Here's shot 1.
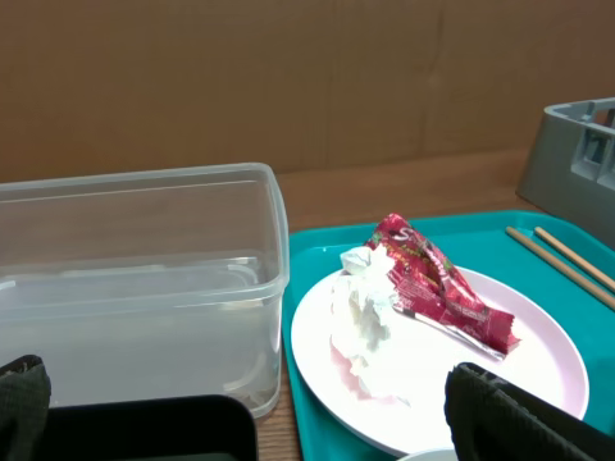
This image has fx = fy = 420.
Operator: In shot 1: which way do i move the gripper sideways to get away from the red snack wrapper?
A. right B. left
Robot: B.
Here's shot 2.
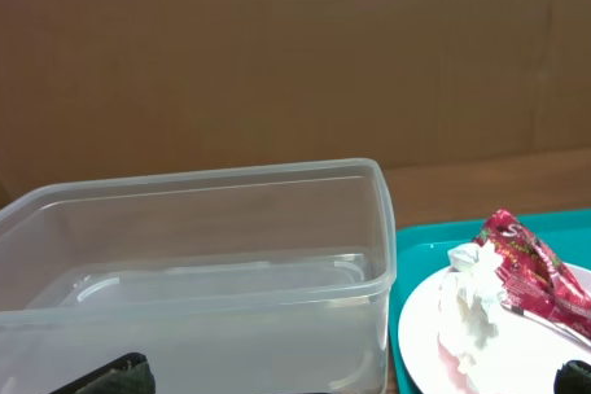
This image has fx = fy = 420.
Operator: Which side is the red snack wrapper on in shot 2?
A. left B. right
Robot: B.
